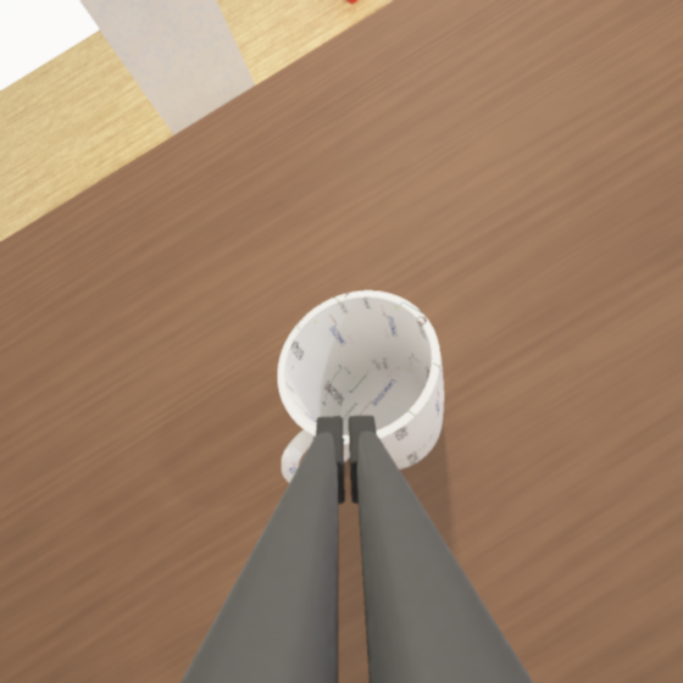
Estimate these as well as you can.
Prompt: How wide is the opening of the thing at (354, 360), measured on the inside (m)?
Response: 0.085

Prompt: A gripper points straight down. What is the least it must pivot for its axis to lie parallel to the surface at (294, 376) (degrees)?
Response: 1

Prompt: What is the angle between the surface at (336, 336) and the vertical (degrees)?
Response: 3

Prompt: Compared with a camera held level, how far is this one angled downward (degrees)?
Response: 57

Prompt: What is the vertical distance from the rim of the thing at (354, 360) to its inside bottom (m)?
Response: 0.094

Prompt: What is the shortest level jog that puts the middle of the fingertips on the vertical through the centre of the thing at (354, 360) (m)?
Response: 0.052

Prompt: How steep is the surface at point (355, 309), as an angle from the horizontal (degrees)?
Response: 89

